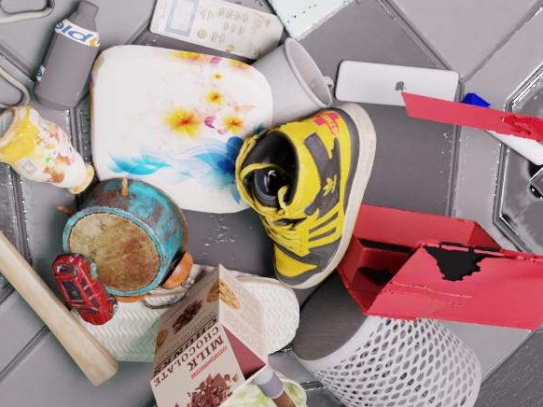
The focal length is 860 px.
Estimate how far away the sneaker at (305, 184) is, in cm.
89.1
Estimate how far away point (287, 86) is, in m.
0.87
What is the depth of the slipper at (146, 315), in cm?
99.5
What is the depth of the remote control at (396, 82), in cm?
97.6
